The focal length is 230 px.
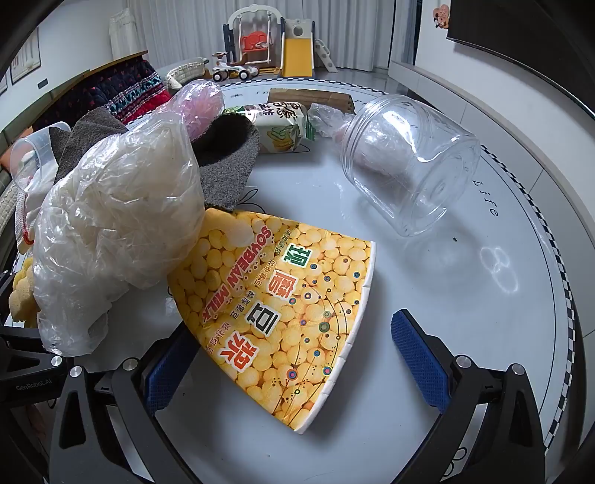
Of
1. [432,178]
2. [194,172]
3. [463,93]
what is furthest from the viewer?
[463,93]

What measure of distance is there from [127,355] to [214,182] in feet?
0.389

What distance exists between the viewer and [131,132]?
6.3cm

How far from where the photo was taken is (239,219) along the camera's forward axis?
0.101m

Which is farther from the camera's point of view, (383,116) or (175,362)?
(383,116)

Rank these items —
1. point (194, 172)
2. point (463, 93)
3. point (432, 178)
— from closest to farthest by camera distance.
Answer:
point (194, 172) < point (432, 178) < point (463, 93)

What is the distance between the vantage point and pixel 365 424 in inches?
3.34

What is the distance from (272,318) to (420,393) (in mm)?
90

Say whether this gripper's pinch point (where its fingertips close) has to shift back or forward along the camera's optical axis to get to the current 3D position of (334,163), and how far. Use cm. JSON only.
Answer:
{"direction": "forward", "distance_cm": 7.4}

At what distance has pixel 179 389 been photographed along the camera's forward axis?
9.4 cm

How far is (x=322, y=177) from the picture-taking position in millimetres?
190

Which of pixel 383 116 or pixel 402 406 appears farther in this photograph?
pixel 383 116

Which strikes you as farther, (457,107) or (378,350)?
(457,107)

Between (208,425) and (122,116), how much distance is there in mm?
1689

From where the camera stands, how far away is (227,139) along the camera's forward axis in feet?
0.480

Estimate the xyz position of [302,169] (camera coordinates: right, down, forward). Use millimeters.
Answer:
(5, -73, 197)

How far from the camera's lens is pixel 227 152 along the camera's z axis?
146 mm

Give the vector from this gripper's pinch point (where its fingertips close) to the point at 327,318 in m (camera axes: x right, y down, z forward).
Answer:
(0.012, -0.008, -0.035)

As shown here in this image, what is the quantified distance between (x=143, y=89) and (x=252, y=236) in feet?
6.323

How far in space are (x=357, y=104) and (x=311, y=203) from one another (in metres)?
0.271

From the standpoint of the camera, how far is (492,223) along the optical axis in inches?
6.37

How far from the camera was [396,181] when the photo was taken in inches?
4.52

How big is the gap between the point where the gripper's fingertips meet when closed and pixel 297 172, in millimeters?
125

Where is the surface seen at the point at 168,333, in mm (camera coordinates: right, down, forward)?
(-75, 48, 112)

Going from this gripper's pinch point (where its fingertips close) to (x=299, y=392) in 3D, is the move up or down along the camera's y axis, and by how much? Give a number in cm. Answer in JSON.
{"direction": "down", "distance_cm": 1.9}

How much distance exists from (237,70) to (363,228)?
2942mm

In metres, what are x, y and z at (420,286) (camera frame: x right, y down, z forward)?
(0.078, 0.022, 0.128)
